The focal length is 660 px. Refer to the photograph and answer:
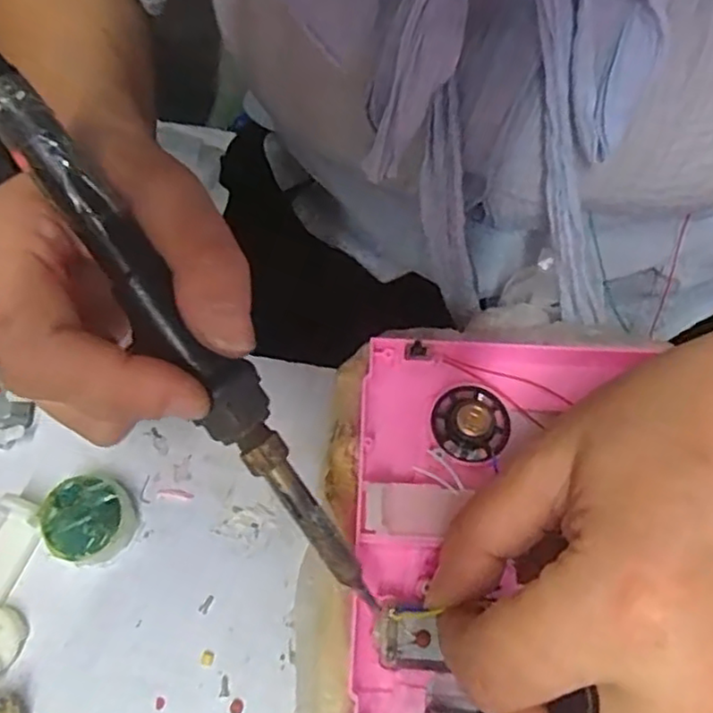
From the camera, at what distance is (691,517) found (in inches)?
5.66

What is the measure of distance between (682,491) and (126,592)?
20.4 centimetres

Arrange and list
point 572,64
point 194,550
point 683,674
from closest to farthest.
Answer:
point 683,674, point 572,64, point 194,550

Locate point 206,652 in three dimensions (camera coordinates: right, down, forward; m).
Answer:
(-0.056, 0.110, 0.246)

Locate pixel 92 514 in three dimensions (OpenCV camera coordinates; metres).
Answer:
(-0.102, 0.061, 0.252)

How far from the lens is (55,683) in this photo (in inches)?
9.48

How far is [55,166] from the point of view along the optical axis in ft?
0.566

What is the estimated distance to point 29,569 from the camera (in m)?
0.260

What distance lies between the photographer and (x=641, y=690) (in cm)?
14.0

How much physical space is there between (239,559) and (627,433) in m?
0.163

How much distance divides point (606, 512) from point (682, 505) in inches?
0.60

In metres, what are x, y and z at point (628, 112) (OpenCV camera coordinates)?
(0.089, -0.080, 0.217)

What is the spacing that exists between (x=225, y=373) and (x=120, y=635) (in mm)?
134

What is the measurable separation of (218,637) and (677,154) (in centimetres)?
24.1

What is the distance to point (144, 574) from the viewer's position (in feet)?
0.850

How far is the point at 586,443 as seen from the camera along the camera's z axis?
167 mm

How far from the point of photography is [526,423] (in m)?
0.247

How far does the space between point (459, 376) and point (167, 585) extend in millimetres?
140

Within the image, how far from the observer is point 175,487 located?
0.899 feet

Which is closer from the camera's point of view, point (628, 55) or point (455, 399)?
point (628, 55)

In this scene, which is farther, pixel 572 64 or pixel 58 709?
pixel 58 709

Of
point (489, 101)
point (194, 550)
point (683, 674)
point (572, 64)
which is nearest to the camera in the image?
point (683, 674)

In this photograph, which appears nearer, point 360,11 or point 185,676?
point 360,11
